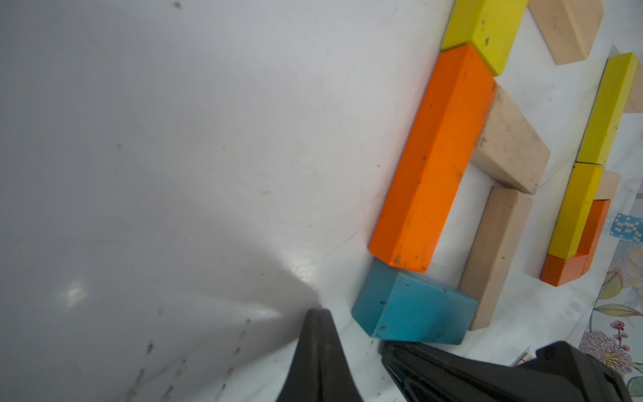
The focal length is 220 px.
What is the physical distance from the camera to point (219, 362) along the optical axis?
80 millimetres

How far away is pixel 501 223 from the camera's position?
0.143 metres

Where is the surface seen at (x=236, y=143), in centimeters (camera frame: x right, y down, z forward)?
(-2.4, -1.4, 6.7)

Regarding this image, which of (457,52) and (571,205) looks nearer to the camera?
(457,52)

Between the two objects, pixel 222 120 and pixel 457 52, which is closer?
pixel 222 120

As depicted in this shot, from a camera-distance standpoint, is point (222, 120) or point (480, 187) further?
point (480, 187)

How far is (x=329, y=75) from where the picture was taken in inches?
2.98

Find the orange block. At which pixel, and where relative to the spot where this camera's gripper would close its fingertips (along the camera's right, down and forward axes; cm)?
(435,163), offset (4.7, -6.3, -0.4)

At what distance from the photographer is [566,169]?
0.686 feet

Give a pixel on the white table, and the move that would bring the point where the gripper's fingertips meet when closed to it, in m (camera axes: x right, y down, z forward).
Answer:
[173, 174], offset (-0.039, -0.056, -0.034)

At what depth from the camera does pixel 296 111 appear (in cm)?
7.3

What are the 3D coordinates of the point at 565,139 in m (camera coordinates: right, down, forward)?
(0.211, -0.045, 0.192)

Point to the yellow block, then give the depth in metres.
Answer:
(484, 30), 0.088 metres

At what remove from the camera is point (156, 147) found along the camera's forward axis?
58 mm

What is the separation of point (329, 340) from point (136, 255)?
0.062 m

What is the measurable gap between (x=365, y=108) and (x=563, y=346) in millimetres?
166

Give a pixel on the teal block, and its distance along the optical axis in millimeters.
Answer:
(414, 313), 107 millimeters

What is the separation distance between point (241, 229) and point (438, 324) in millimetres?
113

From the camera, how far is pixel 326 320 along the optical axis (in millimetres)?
85

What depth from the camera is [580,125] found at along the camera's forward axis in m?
0.204

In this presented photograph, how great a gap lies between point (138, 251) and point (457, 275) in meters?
0.171
